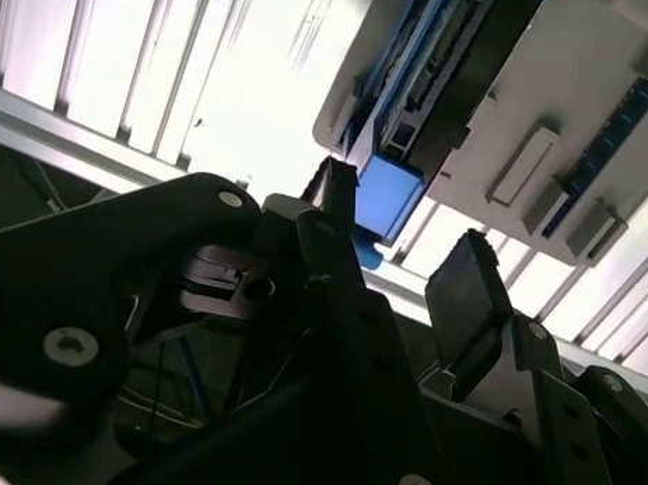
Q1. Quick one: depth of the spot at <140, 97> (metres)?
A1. About 0.353 metres.

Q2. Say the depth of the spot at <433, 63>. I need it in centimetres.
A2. Its depth is about 17.7 centimetres.

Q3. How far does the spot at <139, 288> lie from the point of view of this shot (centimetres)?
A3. Its depth is about 8.9 centimetres.

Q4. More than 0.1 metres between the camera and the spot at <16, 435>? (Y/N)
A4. N.

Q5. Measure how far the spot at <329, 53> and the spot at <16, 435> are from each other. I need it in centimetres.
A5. About 30.0 centimetres, straight-line.

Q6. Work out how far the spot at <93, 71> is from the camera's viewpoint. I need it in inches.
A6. Roughly 13.7 inches from the viewpoint.

